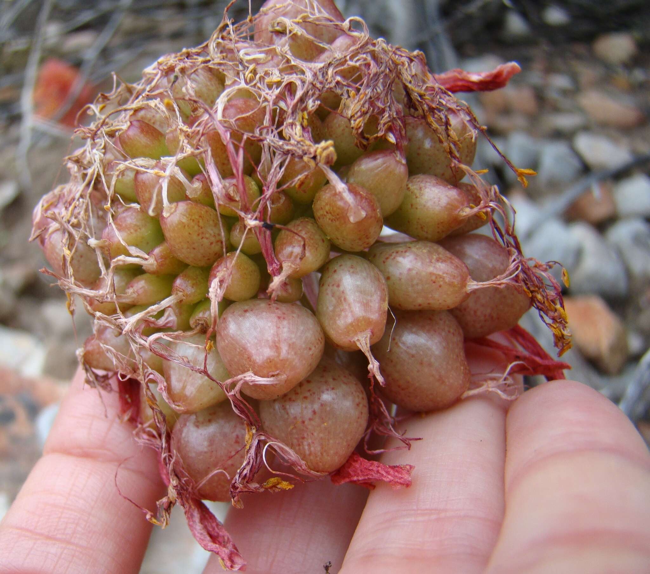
less depth (point (577, 317) vs the papery red bract near (478, 78)): the papery red bract near (478, 78)
the spotted fruit skin near (319, 417) depth (from camera): 10.1 centimetres
point (447, 486) z-depth: 9.9 centimetres
camera range to point (296, 11): 11.2 centimetres
